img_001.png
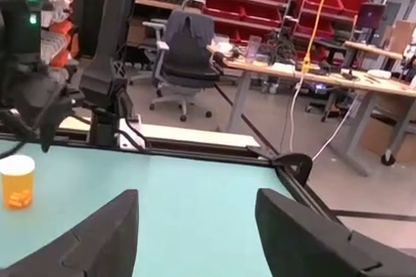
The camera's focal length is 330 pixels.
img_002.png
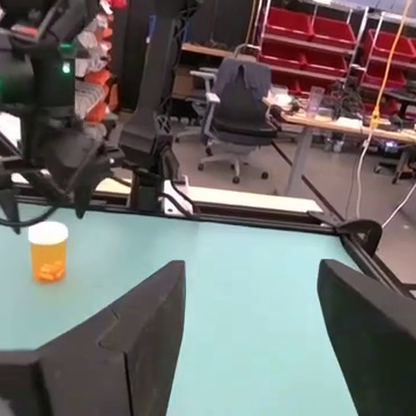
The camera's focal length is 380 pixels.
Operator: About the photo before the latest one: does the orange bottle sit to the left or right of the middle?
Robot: left
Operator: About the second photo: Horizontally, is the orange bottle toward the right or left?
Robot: left
